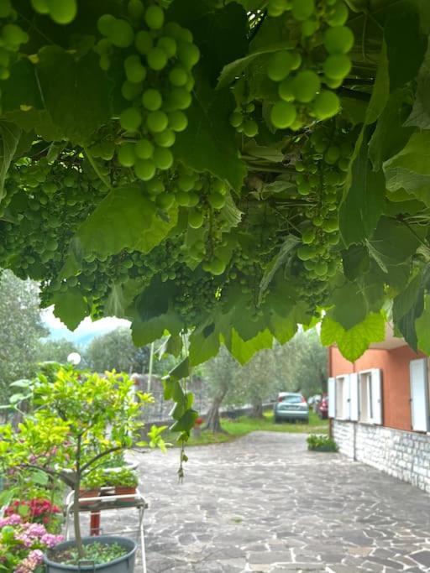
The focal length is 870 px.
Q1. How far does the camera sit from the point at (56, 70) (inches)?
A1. 42.4 in.

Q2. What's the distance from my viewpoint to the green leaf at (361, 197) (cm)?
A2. I'd say 110.8 cm.

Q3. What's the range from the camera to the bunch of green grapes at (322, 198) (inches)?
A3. The camera is 44.6 in from the bunch of green grapes at (322, 198).

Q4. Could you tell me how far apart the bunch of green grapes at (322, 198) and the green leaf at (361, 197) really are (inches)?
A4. My estimate is 2.1 in.

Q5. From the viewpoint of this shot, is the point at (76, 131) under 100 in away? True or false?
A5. True

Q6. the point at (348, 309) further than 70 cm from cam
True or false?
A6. True

